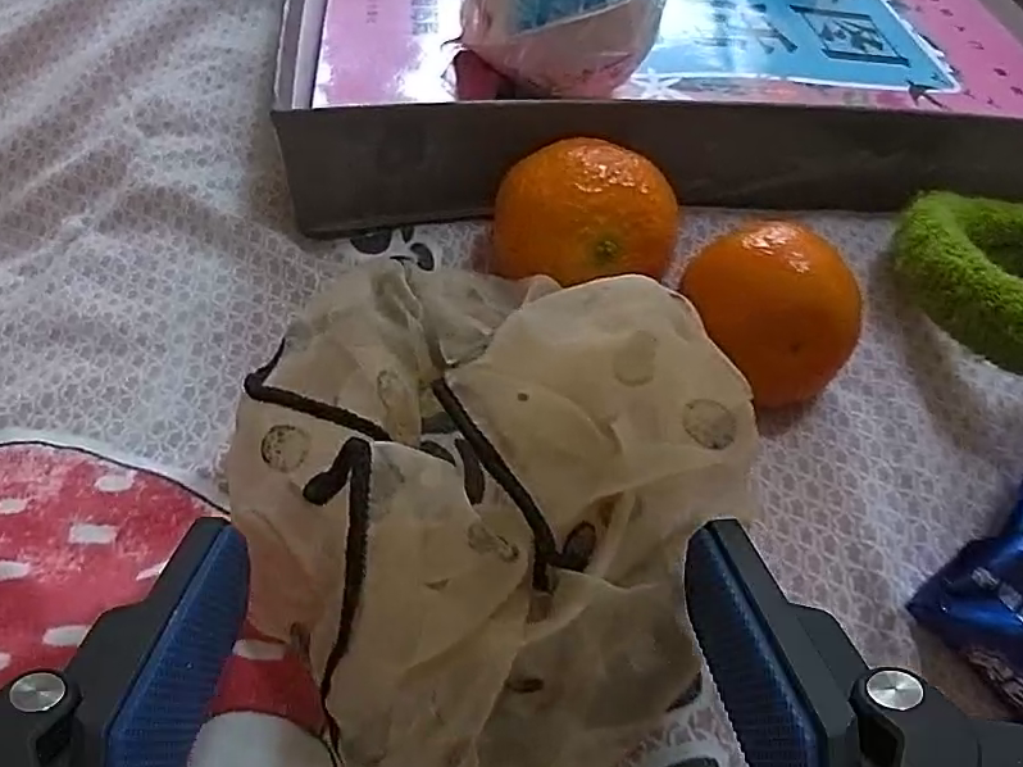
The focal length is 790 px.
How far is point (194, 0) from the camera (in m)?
0.254
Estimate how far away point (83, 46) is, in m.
0.234
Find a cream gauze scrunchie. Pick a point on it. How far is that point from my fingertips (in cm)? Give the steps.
Where the fingertips would meet: at (473, 531), depth: about 13.1 cm
Cream gauze scrunchie: at (487, 536), depth: about 10.0 cm
Forward = object depth - fingertip depth = 10.0 - 13.1 = -3.1 cm
Right of the fingertips: about 0.2 cm
Down from the fingertips: about -0.7 cm
Straight-line distance = sqrt(forward^2 + right^2 + down^2) = sqrt((-3.1)^2 + 0.2^2 + (-0.7)^2) = 3.2 cm
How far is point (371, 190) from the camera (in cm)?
18.5
